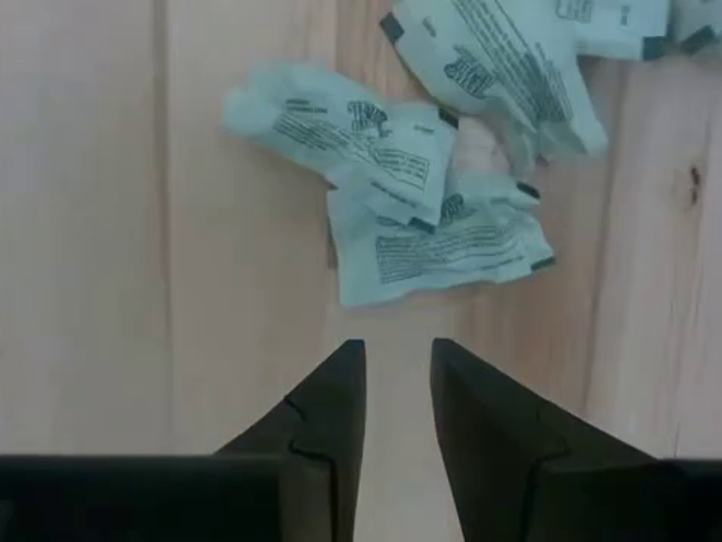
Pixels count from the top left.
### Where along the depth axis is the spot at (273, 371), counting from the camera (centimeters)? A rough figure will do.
14 centimeters.

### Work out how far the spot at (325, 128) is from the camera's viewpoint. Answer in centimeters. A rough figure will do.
Depth: 13 centimeters.

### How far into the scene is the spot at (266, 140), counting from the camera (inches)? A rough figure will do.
I'd estimate 5 inches.

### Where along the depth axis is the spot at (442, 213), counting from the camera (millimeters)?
I'd say 126 millimeters.

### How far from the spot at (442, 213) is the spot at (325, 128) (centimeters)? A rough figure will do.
~4 centimeters

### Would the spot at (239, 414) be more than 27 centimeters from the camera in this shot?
nope

